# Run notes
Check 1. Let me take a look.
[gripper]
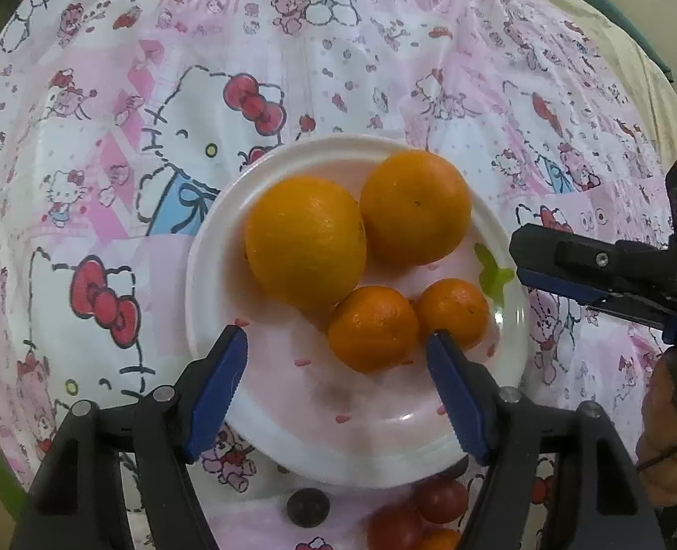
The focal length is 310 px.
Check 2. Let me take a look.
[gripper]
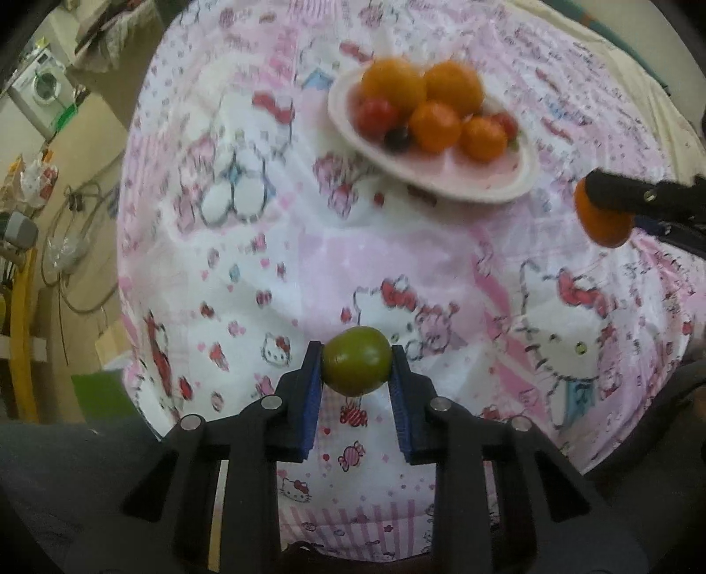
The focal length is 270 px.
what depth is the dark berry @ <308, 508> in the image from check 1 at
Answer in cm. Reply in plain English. Maybe 13 cm.
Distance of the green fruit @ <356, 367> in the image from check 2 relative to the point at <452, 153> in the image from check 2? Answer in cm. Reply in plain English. Roughly 20 cm in a straight line.
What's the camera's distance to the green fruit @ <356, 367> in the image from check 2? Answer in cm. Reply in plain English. Its depth is about 10 cm.
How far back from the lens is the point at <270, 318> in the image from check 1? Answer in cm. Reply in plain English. That's 16 cm.
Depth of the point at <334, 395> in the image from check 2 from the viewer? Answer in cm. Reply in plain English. The camera is 14 cm from the point at <334, 395> in the image from check 2.
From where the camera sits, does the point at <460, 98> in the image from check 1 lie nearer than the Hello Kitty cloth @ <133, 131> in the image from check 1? no
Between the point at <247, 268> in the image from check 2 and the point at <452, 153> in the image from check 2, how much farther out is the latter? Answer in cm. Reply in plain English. The point at <452, 153> in the image from check 2 sits 6 cm further back.
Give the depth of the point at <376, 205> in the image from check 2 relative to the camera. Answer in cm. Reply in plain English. 18 cm from the camera.
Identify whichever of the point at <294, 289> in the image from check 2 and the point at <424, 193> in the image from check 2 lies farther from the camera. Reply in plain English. The point at <424, 193> in the image from check 2 sits farther back.
